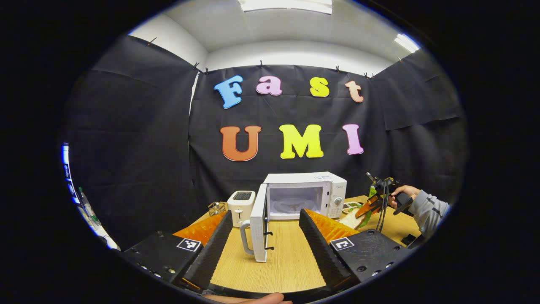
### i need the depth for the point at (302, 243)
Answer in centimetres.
39.5 centimetres.

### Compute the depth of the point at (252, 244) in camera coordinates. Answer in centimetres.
Approximately 27.6 centimetres.

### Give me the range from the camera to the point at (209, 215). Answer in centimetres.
It's about 57.2 centimetres away.

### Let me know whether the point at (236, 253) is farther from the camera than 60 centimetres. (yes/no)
No.

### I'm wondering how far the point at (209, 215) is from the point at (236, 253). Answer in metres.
Approximately 0.299 metres.

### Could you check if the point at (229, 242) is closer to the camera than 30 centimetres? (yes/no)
No.

